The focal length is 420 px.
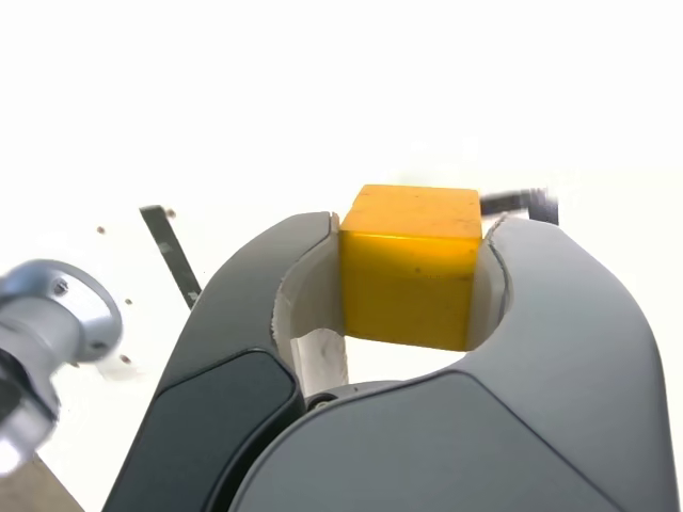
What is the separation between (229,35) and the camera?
24.8 cm

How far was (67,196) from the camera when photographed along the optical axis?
31.5cm

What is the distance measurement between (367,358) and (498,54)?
24.2cm

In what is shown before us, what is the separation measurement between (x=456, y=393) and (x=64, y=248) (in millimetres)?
370

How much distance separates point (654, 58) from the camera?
0.226 metres

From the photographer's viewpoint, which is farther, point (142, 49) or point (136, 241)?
point (136, 241)

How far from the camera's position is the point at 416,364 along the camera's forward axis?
13.71 inches

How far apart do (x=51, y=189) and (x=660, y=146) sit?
0.416 m

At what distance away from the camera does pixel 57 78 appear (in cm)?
27.3

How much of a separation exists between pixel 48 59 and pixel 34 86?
23mm

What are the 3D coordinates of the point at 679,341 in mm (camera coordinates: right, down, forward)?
(253, 63, 307)

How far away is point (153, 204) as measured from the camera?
0.309m

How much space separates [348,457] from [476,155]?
24.3 centimetres

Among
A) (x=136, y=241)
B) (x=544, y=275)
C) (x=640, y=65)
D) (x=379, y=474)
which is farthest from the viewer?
(x=136, y=241)

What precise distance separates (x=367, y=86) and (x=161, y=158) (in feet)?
0.495

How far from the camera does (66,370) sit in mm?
409

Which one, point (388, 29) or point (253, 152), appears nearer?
point (388, 29)

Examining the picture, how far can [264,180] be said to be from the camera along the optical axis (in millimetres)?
289

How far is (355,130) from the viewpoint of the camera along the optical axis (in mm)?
265

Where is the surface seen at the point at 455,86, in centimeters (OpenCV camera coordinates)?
(6.9, -10.1, 24.6)

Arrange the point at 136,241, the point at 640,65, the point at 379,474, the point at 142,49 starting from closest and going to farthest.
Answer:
the point at 379,474, the point at 640,65, the point at 142,49, the point at 136,241

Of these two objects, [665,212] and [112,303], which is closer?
[665,212]

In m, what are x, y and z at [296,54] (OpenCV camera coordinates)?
(-0.025, -0.121, 0.249)
